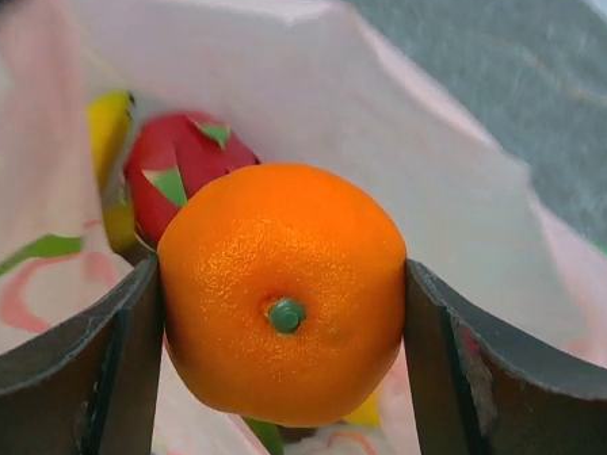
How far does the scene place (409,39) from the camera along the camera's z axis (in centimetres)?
52.6

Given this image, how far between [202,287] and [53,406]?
0.051 meters

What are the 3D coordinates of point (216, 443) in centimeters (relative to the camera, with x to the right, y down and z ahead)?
(-3.4, 8.4, 21.0)

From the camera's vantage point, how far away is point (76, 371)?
0.079 metres

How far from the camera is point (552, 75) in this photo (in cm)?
53.6

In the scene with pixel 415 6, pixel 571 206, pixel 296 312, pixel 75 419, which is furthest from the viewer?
pixel 415 6

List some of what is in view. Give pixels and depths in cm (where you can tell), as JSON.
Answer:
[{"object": "red fruit", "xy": [182, 164], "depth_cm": 33.2}, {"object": "pale pink plastic bag", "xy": [434, 164]}, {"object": "orange toy fruit", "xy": [282, 286], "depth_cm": 11.8}]

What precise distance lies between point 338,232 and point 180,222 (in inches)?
1.52

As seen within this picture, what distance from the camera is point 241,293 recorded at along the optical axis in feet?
0.388

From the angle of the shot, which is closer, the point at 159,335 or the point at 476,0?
the point at 159,335

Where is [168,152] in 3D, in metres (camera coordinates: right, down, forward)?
(-0.086, -0.048, 0.335)

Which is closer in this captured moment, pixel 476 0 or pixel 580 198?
pixel 580 198

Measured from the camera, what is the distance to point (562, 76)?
537mm

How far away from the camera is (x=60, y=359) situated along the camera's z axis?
0.082 meters

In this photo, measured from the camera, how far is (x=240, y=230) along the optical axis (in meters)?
0.121

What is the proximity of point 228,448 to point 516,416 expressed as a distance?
6.39 inches

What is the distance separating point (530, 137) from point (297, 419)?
18.27 inches

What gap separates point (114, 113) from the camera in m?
0.357
